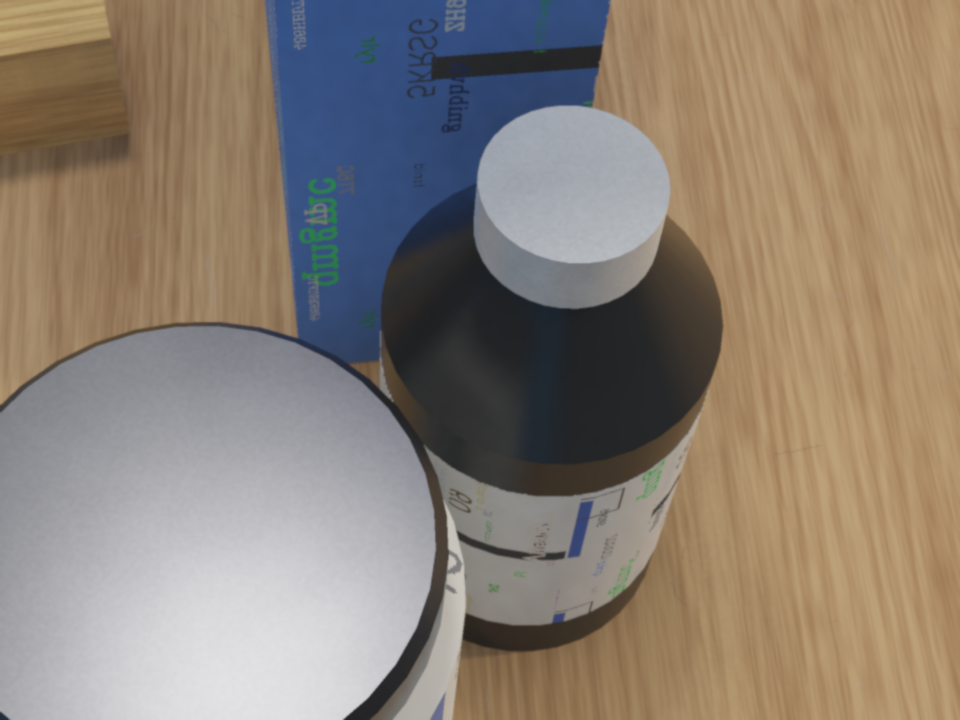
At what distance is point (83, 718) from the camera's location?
23.7cm

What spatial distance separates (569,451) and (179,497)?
2.73 inches

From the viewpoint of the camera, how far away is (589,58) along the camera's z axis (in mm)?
316

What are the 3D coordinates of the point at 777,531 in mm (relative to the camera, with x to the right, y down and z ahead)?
(65, 37, 384)

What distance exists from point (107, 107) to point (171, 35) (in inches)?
1.40

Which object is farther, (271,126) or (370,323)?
(271,126)

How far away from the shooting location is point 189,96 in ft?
1.43

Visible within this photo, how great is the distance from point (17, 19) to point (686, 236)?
0.571 ft

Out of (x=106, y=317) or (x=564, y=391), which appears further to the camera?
(x=106, y=317)

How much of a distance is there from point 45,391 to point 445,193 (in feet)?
0.36

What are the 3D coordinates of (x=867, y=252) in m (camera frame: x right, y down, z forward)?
(0.093, -0.026, 0.422)

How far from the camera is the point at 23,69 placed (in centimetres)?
40.0

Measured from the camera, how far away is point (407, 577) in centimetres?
24.9

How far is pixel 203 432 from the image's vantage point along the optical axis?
25.9cm

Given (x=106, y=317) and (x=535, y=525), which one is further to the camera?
(x=106, y=317)

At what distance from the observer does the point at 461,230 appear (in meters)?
0.29

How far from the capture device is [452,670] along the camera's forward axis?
26.4 centimetres

